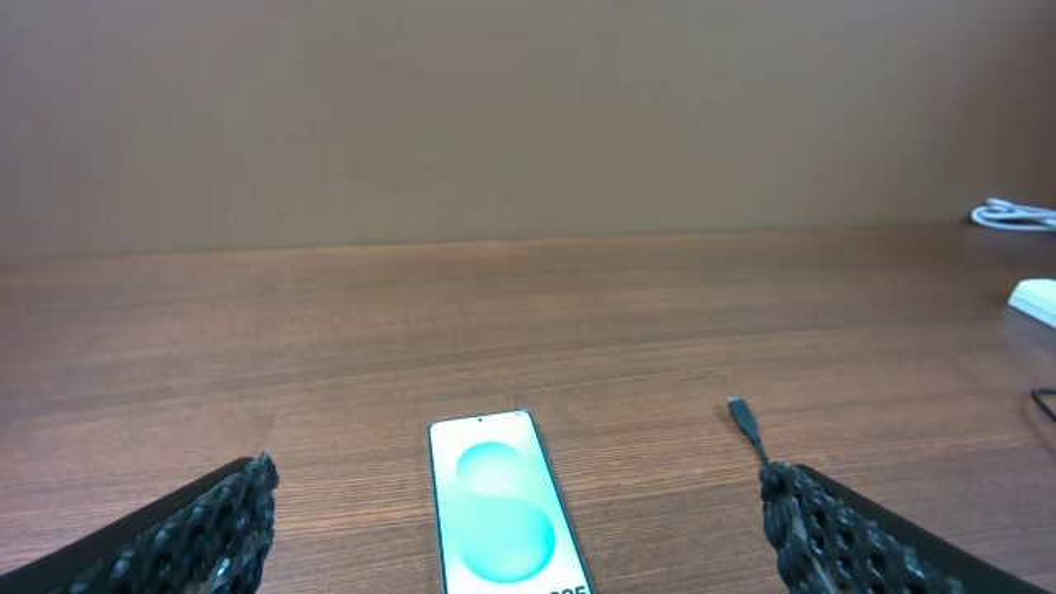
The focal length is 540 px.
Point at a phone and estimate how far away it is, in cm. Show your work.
Position in the image: (504, 527)
Edge pixels: (437, 512), (562, 501)
Span in pixels = sqrt((562 - 437)**2 + (512 - 501)**2) = 125 px
Physical span ~ 6.9 cm
Depth = focal length * physical span / span in pixels = 540 * 6.9 / 125 = 29.8 cm
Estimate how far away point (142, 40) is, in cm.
46.7
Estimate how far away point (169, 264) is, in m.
0.539
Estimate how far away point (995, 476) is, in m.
0.337
